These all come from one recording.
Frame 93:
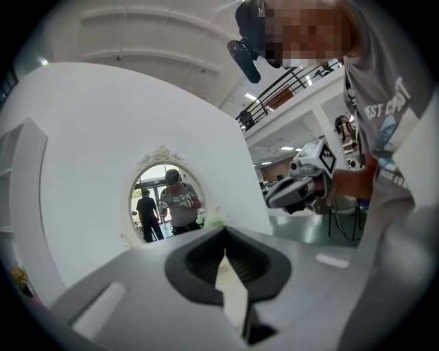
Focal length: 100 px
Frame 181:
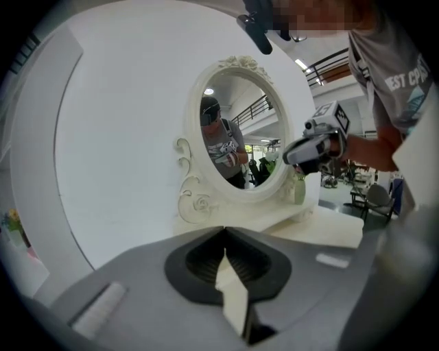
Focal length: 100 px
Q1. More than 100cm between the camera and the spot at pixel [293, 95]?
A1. no

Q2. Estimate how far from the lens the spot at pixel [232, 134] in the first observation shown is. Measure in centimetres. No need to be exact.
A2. approximately 113cm

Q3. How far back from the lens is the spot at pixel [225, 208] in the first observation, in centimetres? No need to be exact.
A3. approximately 81cm

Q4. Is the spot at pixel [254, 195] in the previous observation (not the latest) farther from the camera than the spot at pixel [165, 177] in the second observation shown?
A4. yes

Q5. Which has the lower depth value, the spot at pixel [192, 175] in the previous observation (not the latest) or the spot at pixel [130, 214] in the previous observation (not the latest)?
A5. the spot at pixel [130, 214] in the previous observation (not the latest)

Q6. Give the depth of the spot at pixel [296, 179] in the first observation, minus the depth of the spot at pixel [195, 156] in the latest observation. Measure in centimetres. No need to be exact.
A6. -13cm

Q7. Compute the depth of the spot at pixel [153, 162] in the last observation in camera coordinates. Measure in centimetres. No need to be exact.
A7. approximately 30cm

